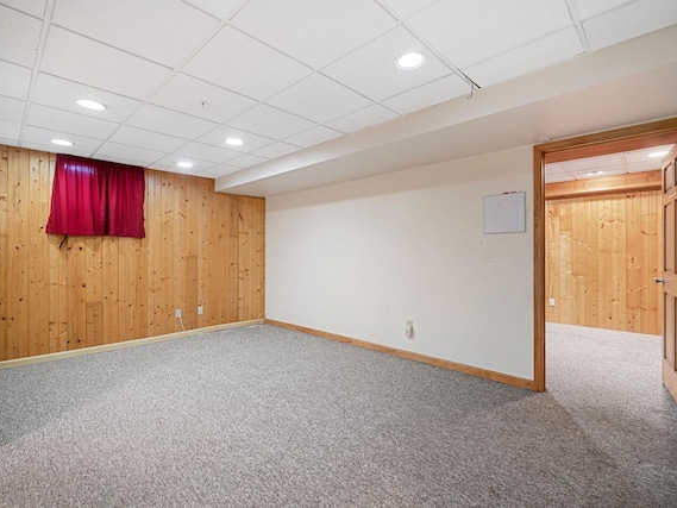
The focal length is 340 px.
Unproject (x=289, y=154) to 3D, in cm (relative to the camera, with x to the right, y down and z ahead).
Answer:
(-59, -120, 412)

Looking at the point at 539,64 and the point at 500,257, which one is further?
the point at 500,257

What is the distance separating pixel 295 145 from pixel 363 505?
3264 mm

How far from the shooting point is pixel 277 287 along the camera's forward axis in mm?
5909

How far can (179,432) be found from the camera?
7.73 ft

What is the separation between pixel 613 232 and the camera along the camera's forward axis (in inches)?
217

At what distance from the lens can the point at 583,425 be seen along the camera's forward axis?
2454mm

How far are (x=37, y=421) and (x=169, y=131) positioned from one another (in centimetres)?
260

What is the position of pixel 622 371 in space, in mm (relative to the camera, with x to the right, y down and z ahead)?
(2937, 1217, 3572)

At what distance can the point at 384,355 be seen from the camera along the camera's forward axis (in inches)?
166

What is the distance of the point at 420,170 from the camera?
13.1 feet

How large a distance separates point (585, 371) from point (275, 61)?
13.4 feet

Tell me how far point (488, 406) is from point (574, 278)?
14.1 ft

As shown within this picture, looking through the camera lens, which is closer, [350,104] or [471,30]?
[471,30]

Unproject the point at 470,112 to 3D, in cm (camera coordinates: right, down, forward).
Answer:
(99, -107, 259)

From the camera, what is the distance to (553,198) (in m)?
5.96

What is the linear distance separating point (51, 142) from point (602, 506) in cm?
528

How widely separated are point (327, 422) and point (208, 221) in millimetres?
3892

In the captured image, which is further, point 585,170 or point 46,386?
point 585,170

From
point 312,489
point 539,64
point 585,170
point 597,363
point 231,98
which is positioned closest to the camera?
point 312,489

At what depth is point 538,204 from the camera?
10.3 feet

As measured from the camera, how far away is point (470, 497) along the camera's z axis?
5.65 ft

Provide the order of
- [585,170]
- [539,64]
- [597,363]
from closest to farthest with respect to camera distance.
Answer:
[539,64] < [597,363] < [585,170]
